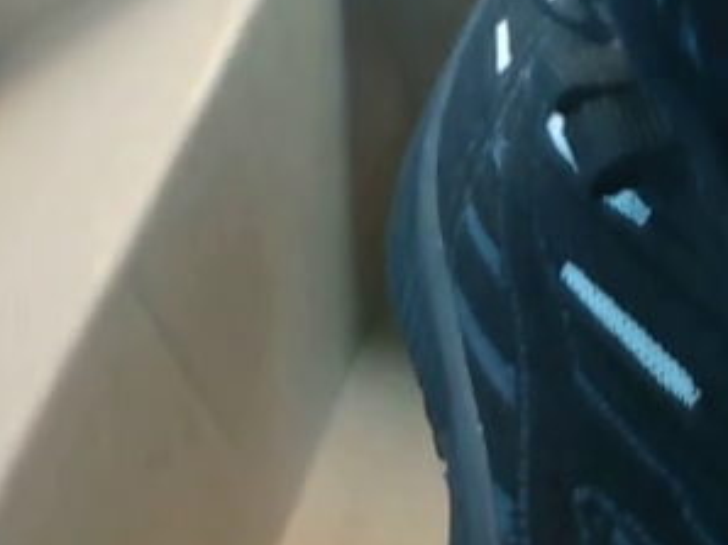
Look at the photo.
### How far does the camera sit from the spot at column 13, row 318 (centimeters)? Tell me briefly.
Looks like 32.6 centimeters.

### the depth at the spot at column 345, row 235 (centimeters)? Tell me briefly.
Around 41.0 centimeters.

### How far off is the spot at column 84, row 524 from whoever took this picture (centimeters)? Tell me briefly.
Roughly 30.8 centimeters from the viewpoint.

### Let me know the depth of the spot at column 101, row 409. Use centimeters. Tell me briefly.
That's 30.9 centimeters.

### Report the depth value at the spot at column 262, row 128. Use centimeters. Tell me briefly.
35.8 centimeters or so.

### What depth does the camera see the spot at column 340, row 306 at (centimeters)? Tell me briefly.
Roughly 41.4 centimeters.

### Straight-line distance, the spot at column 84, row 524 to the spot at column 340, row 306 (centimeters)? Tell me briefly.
The distance is about 12.6 centimeters.

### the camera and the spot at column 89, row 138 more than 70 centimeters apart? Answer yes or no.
no

